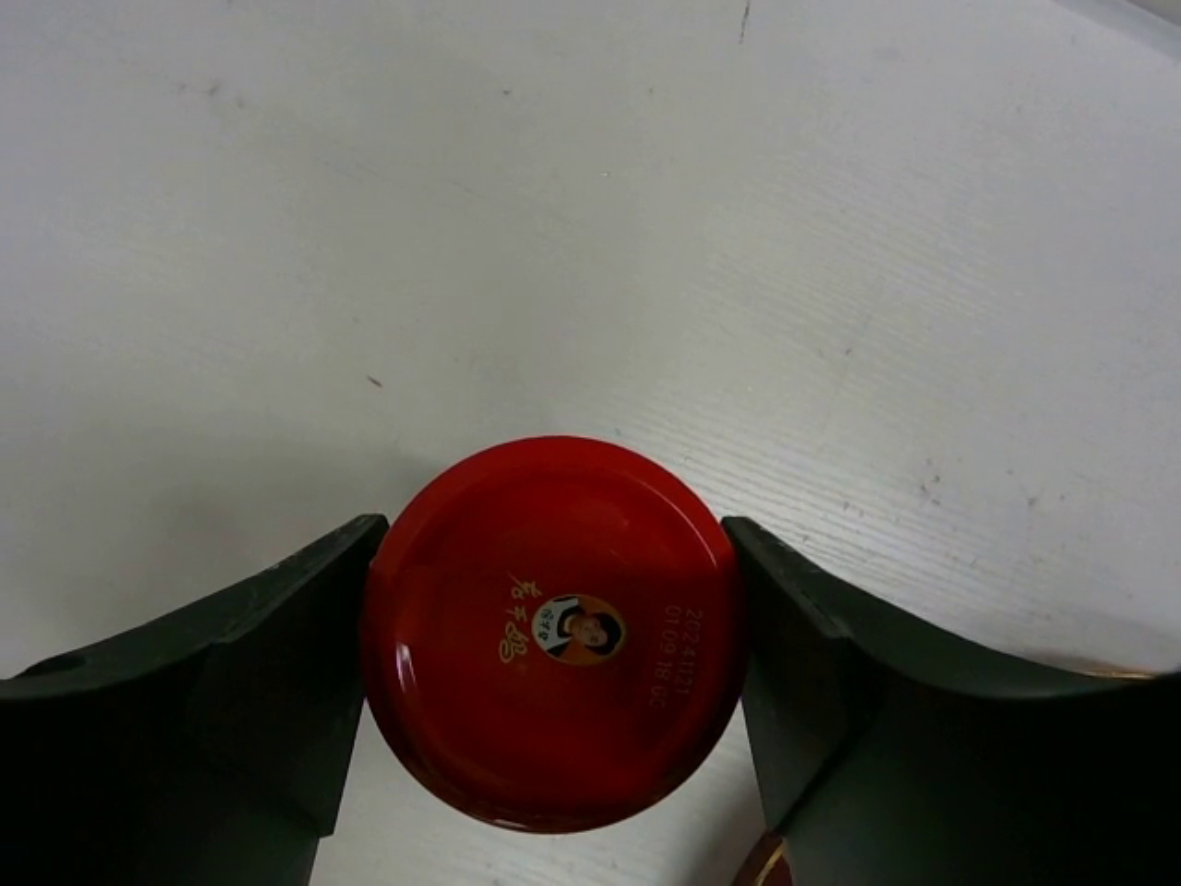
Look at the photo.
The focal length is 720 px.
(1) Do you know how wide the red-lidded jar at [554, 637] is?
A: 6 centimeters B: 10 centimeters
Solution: A
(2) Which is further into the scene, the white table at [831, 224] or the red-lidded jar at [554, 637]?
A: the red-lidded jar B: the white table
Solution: B
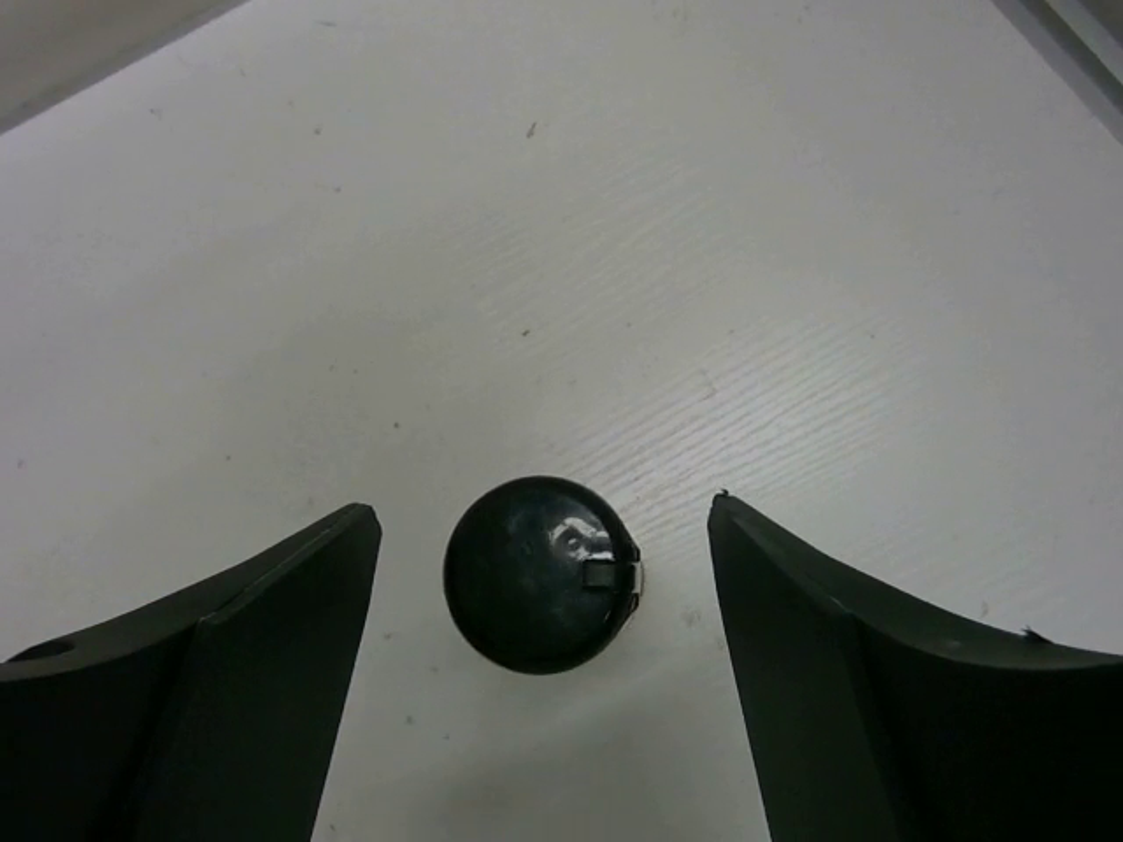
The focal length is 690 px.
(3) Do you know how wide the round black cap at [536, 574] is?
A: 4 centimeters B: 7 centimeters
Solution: A
